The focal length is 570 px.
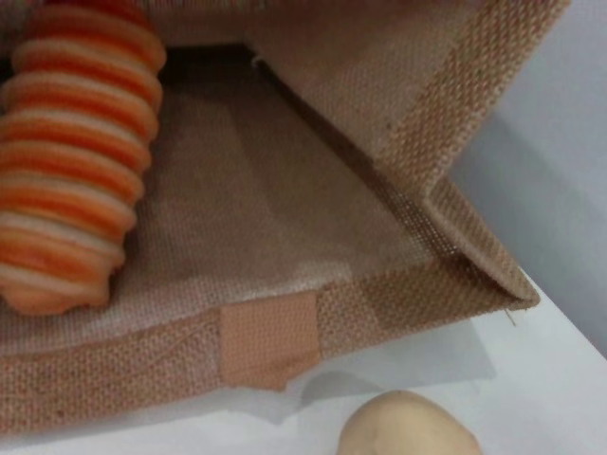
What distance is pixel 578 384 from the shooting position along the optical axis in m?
0.234

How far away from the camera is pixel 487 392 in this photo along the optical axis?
22.1 cm

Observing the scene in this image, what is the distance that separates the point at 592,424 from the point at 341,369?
3.96 inches

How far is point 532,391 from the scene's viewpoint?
0.226 m

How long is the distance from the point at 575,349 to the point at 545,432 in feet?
0.144

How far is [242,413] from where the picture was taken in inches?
7.56

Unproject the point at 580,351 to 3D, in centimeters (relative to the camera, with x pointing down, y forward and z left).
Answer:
(5.2, 24.4, -11.4)

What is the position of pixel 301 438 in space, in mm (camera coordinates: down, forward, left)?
(70, 192, 3)

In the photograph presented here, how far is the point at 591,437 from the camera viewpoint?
0.220 metres

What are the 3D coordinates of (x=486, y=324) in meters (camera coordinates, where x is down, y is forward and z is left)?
(0.040, 0.240, -0.073)

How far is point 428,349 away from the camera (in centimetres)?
22.7

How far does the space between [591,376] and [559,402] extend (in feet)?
0.073

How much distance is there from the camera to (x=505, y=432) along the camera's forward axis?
0.697 ft

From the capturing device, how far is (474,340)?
0.769 feet

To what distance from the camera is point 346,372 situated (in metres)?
0.212

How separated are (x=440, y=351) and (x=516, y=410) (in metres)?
0.035
